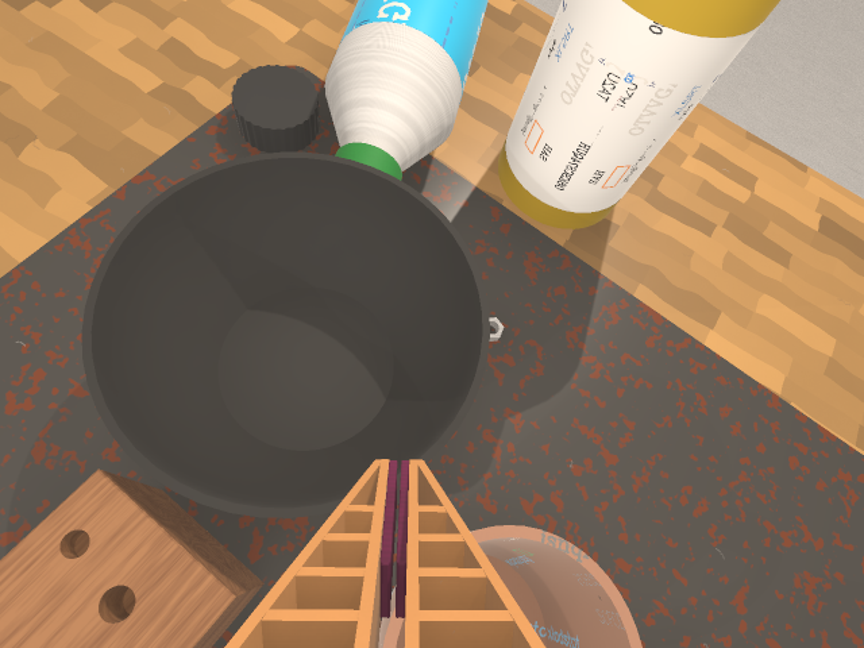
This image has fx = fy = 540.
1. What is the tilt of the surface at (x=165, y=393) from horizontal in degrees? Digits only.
60
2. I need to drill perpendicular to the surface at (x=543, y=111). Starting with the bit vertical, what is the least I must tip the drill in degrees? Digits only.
90
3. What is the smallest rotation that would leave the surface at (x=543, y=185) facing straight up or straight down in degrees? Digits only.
90
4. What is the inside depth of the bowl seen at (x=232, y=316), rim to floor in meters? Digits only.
0.054
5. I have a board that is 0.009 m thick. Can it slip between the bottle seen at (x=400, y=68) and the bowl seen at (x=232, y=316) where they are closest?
yep
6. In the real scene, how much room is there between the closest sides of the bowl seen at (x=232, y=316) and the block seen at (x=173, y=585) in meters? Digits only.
0.008
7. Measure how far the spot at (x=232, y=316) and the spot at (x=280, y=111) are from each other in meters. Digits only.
0.104
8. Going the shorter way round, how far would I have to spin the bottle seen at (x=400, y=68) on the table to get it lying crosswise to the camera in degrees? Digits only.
77
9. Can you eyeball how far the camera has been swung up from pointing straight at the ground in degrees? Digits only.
24
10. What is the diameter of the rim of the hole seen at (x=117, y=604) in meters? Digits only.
0.009
